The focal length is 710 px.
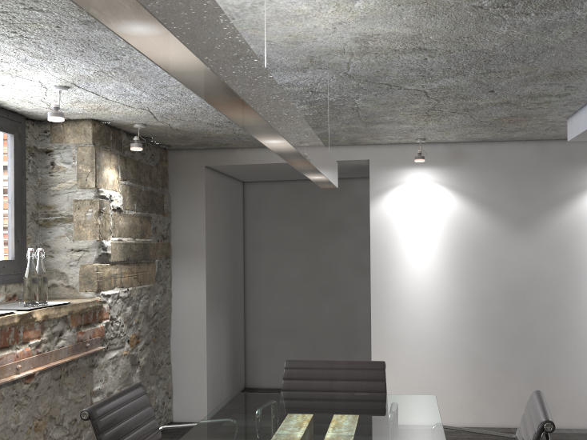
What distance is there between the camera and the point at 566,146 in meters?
5.22

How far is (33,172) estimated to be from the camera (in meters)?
4.33

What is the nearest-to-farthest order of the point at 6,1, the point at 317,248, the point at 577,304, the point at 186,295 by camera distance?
the point at 6,1, the point at 577,304, the point at 186,295, the point at 317,248

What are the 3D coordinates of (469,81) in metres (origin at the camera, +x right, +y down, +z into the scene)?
(0.84, -0.66, 3.37)

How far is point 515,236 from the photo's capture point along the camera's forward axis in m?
5.25

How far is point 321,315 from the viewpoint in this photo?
268 inches

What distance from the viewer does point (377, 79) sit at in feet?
11.0

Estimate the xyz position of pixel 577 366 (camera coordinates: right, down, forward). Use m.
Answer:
(2.10, 1.09, 5.14)

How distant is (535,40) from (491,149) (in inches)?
104

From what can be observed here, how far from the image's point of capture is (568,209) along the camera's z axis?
17.1ft

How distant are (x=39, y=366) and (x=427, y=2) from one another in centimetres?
252

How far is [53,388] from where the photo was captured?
3.69 meters

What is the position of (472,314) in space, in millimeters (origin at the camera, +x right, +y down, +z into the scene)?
(1346, 708, 5273)

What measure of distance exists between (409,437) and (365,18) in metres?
1.45

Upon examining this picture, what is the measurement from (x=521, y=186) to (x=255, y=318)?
2.92 m

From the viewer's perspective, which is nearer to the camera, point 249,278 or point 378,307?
point 378,307

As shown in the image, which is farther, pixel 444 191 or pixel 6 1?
pixel 444 191

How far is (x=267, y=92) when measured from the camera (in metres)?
1.51

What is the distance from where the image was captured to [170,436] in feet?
16.9

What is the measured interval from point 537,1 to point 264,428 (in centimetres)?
174

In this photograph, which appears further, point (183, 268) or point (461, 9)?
point (183, 268)

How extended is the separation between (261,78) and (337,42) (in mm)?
1379

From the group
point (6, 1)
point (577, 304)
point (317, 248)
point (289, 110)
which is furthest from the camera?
point (317, 248)
